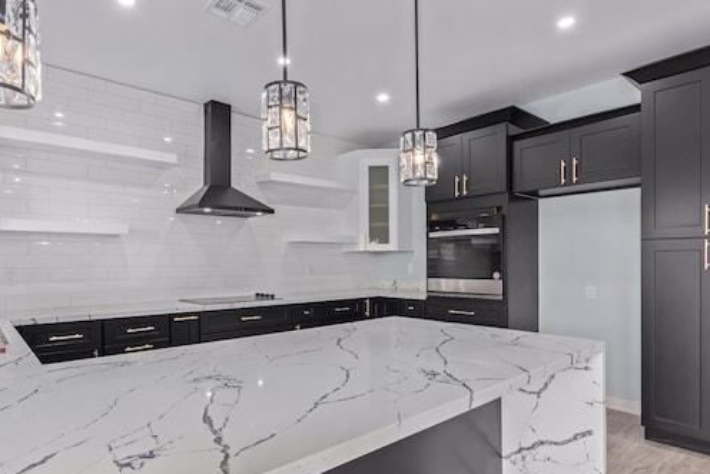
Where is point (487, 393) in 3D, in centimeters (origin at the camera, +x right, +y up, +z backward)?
(34, -40, -116)

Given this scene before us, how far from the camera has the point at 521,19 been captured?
2659mm

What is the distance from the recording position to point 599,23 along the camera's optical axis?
8.98 feet

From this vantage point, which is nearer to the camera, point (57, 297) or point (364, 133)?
point (57, 297)

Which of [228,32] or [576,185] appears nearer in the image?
[228,32]

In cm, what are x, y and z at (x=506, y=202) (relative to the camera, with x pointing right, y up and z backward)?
(124, 28, -385)

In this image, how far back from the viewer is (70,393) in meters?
1.04

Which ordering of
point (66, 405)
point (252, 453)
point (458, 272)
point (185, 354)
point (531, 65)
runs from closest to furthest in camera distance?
point (252, 453), point (66, 405), point (185, 354), point (531, 65), point (458, 272)

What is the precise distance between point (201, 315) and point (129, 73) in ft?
5.92

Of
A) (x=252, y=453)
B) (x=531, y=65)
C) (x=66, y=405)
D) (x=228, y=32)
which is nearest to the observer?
(x=252, y=453)

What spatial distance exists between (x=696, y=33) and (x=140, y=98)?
373 cm

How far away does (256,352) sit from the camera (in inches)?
61.3

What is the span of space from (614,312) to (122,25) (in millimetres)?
3977

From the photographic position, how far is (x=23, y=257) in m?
2.92

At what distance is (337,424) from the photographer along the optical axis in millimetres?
879

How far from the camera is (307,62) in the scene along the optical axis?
307 centimetres

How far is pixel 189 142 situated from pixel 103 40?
3.69 ft

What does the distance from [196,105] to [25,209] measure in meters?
1.55

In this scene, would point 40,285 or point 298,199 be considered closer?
point 40,285

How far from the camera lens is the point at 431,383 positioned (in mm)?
1198

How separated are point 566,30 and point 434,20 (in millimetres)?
816

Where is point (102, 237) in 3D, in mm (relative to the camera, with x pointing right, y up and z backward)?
(-1894, -1, -3263)

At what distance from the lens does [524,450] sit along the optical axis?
1.92m
